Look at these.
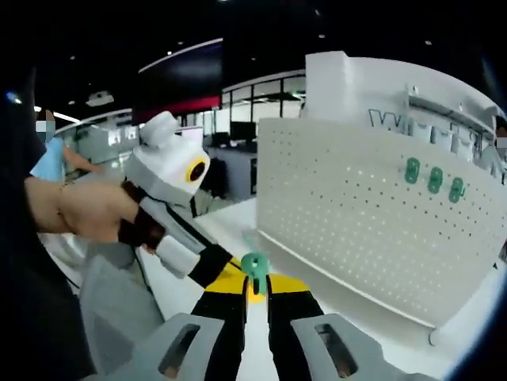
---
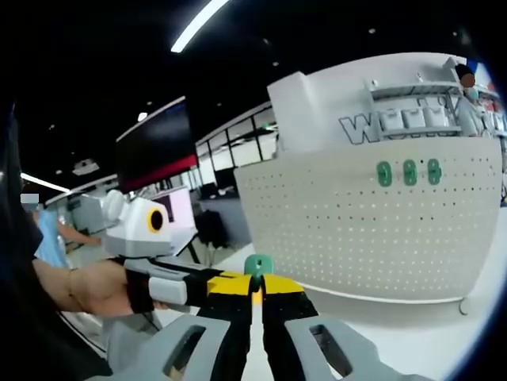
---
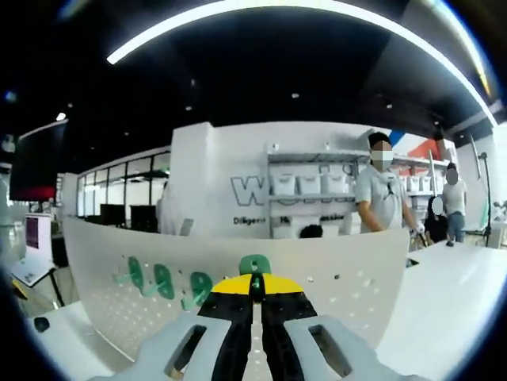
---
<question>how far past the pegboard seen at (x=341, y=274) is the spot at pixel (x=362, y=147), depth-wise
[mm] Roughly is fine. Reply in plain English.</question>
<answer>Along the optical axis, the spot at pixel (x=362, y=147) is offset behind the pegboard seen at (x=341, y=274) by 2189 millimeters.</answer>
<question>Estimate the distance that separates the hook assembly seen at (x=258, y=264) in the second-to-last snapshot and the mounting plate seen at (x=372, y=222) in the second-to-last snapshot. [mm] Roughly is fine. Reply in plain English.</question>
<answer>The 3D distance between the hook assembly seen at (x=258, y=264) in the second-to-last snapshot and the mounting plate seen at (x=372, y=222) in the second-to-last snapshot comes to 267 millimeters.</answer>
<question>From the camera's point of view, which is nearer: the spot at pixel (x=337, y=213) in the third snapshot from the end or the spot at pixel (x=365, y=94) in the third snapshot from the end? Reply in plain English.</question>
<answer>In the depth comparison of the spot at pixel (x=337, y=213) in the third snapshot from the end and the spot at pixel (x=365, y=94) in the third snapshot from the end, the closer one is the spot at pixel (x=337, y=213) in the third snapshot from the end.</answer>
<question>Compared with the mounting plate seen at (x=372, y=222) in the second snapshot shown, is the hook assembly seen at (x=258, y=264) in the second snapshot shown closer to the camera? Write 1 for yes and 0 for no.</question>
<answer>1</answer>
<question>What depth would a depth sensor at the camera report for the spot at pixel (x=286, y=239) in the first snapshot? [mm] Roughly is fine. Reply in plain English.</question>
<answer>Relative to the camera, the spot at pixel (x=286, y=239) in the first snapshot sits at a depth of 479 millimeters.</answer>
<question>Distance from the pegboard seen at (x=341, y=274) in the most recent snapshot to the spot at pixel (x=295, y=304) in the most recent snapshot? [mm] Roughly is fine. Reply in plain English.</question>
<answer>Between the spot at pixel (x=295, y=304) in the most recent snapshot and the pegboard seen at (x=341, y=274) in the most recent snapshot, the distance is 89 millimeters.</answer>
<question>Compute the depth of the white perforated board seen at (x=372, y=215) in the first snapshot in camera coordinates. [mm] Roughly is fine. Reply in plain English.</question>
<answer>The camera sees the white perforated board seen at (x=372, y=215) in the first snapshot at a depth of 271 millimeters.</answer>
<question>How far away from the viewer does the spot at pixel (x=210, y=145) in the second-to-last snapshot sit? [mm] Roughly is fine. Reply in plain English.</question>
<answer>By my estimate, the spot at pixel (x=210, y=145) in the second-to-last snapshot is 5211 millimeters from the camera.</answer>
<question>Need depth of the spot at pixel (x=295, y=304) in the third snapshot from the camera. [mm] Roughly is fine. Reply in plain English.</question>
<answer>Looking through the camera, the spot at pixel (x=295, y=304) in the third snapshot is about 67 millimeters away.</answer>
